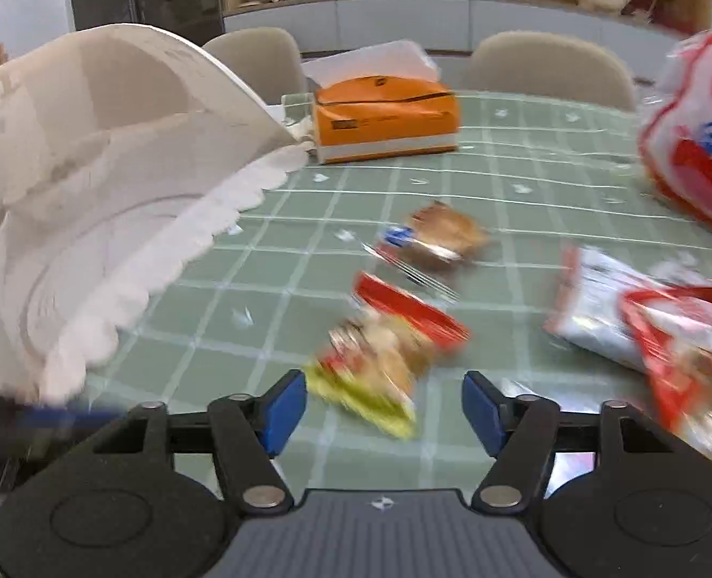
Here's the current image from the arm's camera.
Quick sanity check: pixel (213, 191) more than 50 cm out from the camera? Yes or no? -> No
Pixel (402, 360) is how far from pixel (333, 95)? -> 30.8 cm or so.
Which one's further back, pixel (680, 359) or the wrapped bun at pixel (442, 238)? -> The wrapped bun at pixel (442, 238) is further away.
